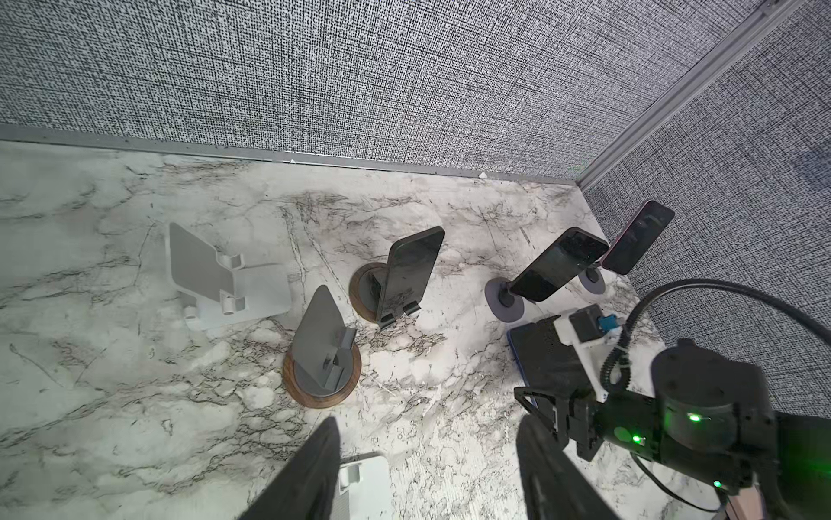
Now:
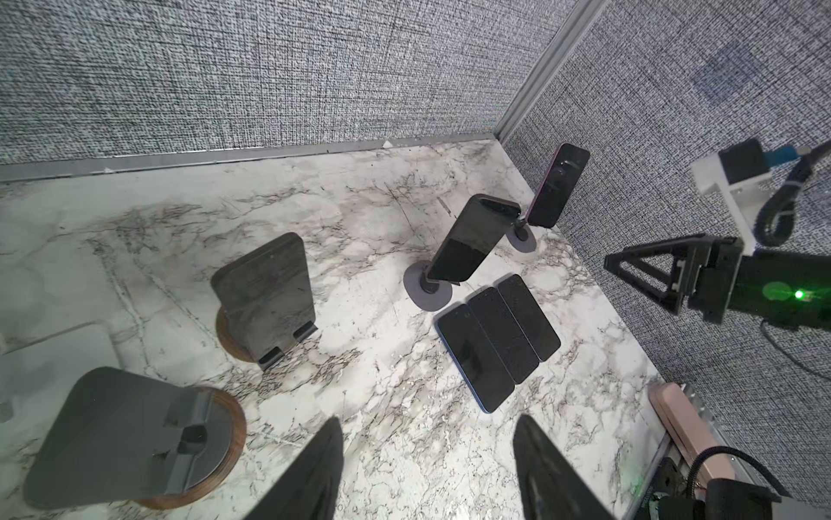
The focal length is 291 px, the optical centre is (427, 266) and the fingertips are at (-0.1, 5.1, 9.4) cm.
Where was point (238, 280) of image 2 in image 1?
[403, 251]
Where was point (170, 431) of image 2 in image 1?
[333, 346]
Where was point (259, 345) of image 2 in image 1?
[386, 307]
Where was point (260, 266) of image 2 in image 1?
[418, 245]
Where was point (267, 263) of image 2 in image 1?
[422, 244]
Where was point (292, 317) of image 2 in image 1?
[406, 295]
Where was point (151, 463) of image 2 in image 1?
[324, 362]
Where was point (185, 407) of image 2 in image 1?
[341, 333]
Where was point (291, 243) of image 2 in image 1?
[439, 233]
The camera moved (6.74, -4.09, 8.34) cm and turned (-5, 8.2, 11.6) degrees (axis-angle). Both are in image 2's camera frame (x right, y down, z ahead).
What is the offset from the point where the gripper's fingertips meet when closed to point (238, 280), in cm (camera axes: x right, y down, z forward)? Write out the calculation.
Same point in image 1: (403, 251)
Lens distortion: small
Without the rotation = (403, 251) rotated by (5, -8.2, -11.6) degrees = (355, 234)
Shift in x = 355 - 238 = 117 px
Pixels from centre = 355 - 427 = -72 px
Depth = (focal length × move right - pixels from centre × move ahead) / shift = (291 × 6.74 - (-72) × 8.34) / 117 = (1961.34 - (-600.48)) / 117 = 2561.82 / 117 = 21.9 cm
Right of the camera = (x - centre x) × depth / focal length = (238 - 427) × 21.9 / 291 = -14.2 cm
Down from the camera = (y - centre y) × depth / focal length = (280 - 266) × 21.9 / 291 = 1.1 cm
Offset = (right, down, depth) - fingertips = (-14.2, 1.1, 21.9) - (-0.1, 5.1, 9.4) = (-14.1, -4.0, 12.5) cm
Is that point where the fingertips would close? no
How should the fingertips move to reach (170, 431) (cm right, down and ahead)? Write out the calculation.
Same point in image 1: (333, 346)
Lens distortion: small
Without the rotation = (333, 346) rotated by (5, -8.2, -11.6) degrees = (304, 345)
Shift in x = 304 - 170 = 134 px
Pixels from centre = 304 - 427 = -123 px
Depth = (focal length × move right - pixels from centre × move ahead) / shift = (291 × 6.74 - (-123) × 8.34) / 134 = (1961.34 - (-1025.82)) / 134 = 2987.16 / 134 = 22.3 cm
Right of the camera ≈ -19.8 cm
Down from the camera ≈ 11.8 cm
Offset = (right, down, depth) - fingertips = (-19.8, 11.8, 22.3) - (-0.1, 5.1, 9.4) = (-19.7, 6.7, 12.9) cm
Is that point where the fingertips would close? no
